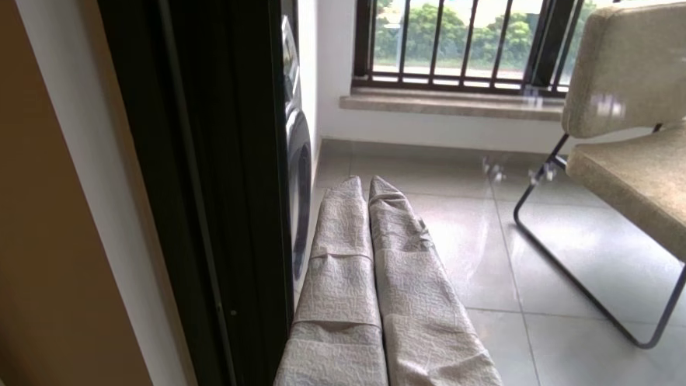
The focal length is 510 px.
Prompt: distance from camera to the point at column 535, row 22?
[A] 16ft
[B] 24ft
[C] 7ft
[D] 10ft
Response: C

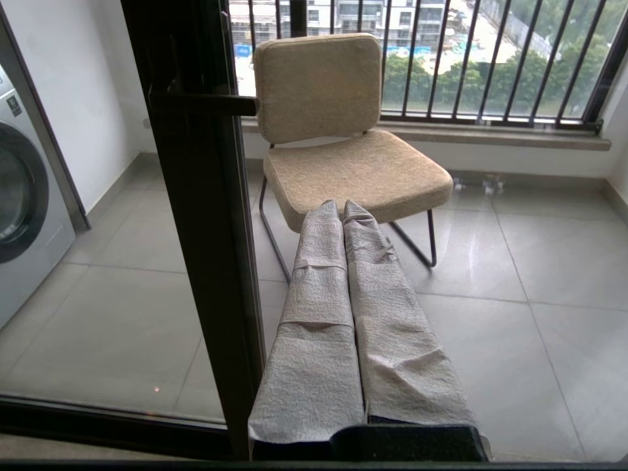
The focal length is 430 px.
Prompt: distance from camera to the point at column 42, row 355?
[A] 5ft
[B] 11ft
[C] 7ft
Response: A

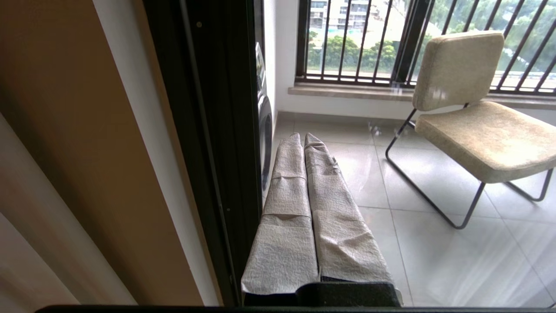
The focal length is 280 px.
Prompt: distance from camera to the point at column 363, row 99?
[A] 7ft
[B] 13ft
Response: A

